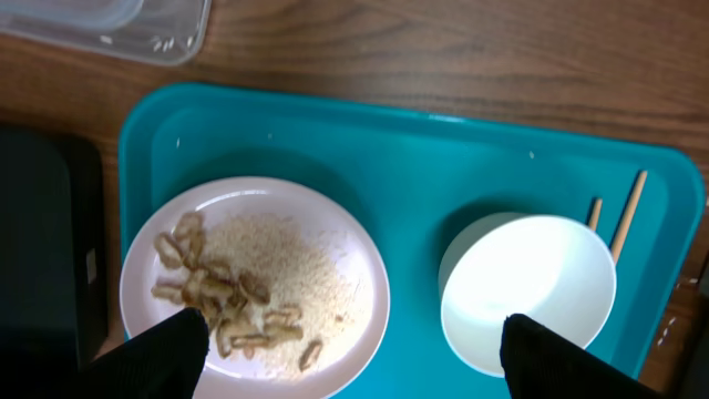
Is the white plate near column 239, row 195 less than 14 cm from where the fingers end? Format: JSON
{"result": false}

